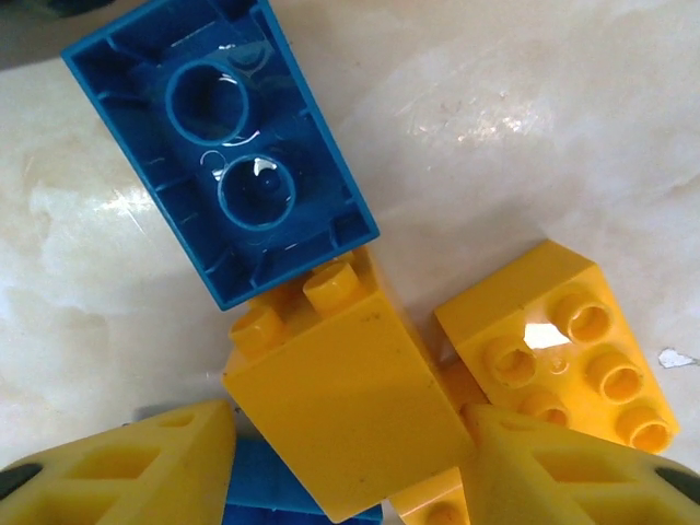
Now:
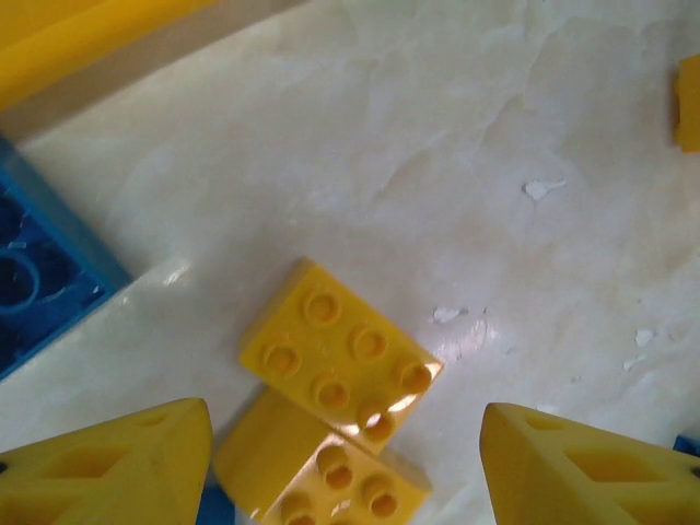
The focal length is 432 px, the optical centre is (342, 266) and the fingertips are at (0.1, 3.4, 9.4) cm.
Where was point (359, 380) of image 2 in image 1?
[585, 414]
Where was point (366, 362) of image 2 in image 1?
[608, 400]
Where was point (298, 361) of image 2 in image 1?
[531, 373]
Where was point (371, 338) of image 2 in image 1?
[624, 376]
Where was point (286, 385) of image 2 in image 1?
[498, 392]
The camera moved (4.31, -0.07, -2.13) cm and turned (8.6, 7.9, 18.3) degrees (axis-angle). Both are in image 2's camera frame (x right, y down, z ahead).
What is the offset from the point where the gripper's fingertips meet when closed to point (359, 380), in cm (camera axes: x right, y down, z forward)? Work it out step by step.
Same point in image 1: (585, 414)
Lens distortion: small
Corrected for the turn = (585, 414) rotated by (-8.6, -7.9, -18.3) degrees = (564, 401)
Parallax in x = 564 - 359 = 205 px
Pixels from centre = 564 - 342 = 222 px
Depth = (focal length · move right - pixels from centre · move ahead) / parallax = (432 · 4.31 - 222 · (-2.13)) / 205 = (1861.92 - (-472.86)) / 205 = 2334.78 / 205 = 11.4 cm
Right of the camera = (x - centre x) · depth / focal length = (359 - 342) · 11.4 / 432 = 0.4 cm
Down from the camera = (y - centre y) · depth / focal length = (380 - 266) · 11.4 / 432 = 3.0 cm
Offset = (right, down, depth) - fingertips = (0.4, 3.0, 11.4) - (0.1, 3.4, 9.4) = (0.3, -0.4, 2.0) cm
Between the fingers? no
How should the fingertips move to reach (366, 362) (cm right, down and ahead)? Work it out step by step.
Same point in image 1: (608, 400)
Lens distortion: small
Corrected for the turn = (608, 400) rotated by (-8.6, -7.9, -18.3) degrees = (578, 380)
Parallax in x = 578 - 366 = 212 px
Pixels from centre = 578 - 342 = 236 px
Depth = (focal length · move right - pixels from centre · move ahead) / parallax = (432 · 4.31 - 236 · (-2.13)) / 212 = (1861.92 - (-502.68)) / 212 = 2364.6 / 212 = 11.2 cm
Right of the camera = (x - centre x) · depth / focal length = (366 - 342) · 11.2 / 432 = 0.6 cm
Down from the camera = (y - centre y) · depth / focal length = (362 - 266) · 11.2 / 432 = 2.5 cm
Offset = (right, down, depth) - fingertips = (0.6, 2.5, 11.2) - (0.1, 3.4, 9.4) = (0.5, -0.9, 1.8) cm
Between the fingers? no
